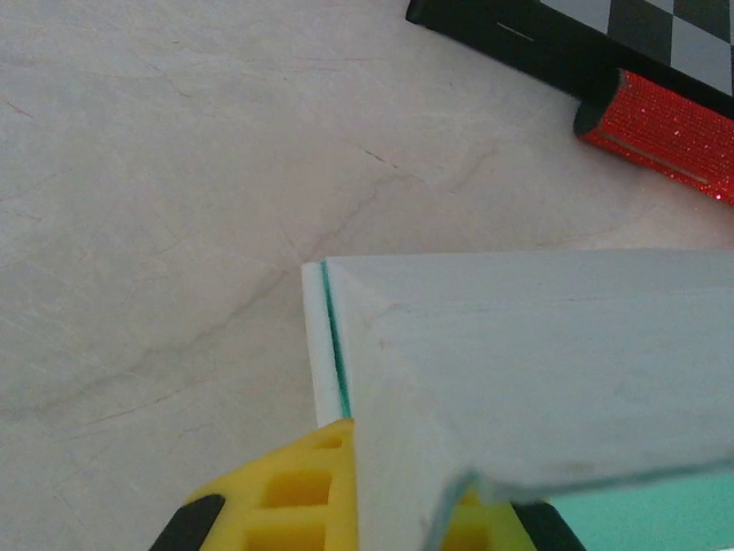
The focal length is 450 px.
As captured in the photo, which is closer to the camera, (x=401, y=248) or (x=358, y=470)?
(x=358, y=470)

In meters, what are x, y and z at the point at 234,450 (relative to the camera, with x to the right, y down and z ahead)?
(-0.046, 0.064, 0.165)

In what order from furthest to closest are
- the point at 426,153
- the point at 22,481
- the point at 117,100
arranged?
the point at 426,153
the point at 117,100
the point at 22,481

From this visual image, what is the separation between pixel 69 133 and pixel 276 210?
0.091 metres

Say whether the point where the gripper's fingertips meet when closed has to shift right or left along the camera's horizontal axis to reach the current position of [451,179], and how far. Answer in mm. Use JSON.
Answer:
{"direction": "right", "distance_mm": 45}

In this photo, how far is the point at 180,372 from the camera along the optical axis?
0.169 metres

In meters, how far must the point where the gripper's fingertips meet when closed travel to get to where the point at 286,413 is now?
0.088

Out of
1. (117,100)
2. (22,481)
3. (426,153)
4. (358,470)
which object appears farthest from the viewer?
(426,153)

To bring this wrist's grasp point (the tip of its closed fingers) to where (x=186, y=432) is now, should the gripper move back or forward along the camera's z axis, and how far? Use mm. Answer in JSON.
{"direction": "forward", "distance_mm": 70}

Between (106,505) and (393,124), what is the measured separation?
201mm

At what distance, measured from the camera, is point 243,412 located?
170mm

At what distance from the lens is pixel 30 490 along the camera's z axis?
14.6cm

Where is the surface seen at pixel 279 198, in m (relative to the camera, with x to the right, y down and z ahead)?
(-0.036, -0.035, 0.200)

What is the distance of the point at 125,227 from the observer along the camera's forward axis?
0.180 meters

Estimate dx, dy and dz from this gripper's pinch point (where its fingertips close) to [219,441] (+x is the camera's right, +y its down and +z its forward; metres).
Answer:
(-0.053, 0.025, 0.072)

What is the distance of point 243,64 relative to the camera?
217 mm

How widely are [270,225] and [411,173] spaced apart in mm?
75

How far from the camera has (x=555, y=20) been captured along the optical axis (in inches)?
9.02

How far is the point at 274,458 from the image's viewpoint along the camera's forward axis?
7.4cm

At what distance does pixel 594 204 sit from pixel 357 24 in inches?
6.42

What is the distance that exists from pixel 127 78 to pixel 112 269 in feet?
0.295

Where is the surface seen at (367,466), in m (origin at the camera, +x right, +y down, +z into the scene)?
(0.001, 0.030, 0.070)

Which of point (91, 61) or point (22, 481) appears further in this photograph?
point (91, 61)

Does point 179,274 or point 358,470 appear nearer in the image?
point 358,470

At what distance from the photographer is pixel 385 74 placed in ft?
0.779

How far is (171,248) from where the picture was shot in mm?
182

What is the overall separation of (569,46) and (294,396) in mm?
229
